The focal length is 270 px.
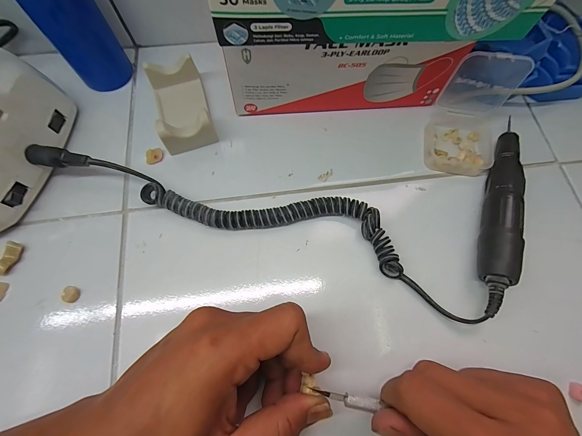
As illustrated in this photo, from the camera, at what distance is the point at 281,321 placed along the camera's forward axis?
0.488 ft

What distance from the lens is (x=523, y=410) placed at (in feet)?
0.450

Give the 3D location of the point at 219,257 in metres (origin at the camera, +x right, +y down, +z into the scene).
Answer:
(-0.062, 0.034, 0.237)

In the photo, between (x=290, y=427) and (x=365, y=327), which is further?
(x=365, y=327)

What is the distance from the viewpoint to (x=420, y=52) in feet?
0.718

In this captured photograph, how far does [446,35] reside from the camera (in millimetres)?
184

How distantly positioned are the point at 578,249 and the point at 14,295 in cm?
57.2

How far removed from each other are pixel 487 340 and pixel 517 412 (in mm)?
81

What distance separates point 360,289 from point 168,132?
0.205 m

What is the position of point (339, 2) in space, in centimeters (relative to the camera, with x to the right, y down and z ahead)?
(2.8, -12.5, 15.8)

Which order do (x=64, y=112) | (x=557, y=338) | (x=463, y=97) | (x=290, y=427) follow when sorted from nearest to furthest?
(x=290, y=427), (x=557, y=338), (x=64, y=112), (x=463, y=97)

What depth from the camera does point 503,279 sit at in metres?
0.201

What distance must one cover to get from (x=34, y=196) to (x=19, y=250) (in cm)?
4.6

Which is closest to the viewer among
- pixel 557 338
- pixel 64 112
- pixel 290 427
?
pixel 290 427

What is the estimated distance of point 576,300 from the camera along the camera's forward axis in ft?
0.723

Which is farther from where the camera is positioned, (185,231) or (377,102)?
(377,102)

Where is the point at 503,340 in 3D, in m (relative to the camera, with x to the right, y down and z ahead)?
(0.162, 0.094, 0.208)

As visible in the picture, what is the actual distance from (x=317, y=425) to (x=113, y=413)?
0.412ft

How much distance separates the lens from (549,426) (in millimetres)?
131

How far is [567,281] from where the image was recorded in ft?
0.743

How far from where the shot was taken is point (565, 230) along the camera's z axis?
0.240m
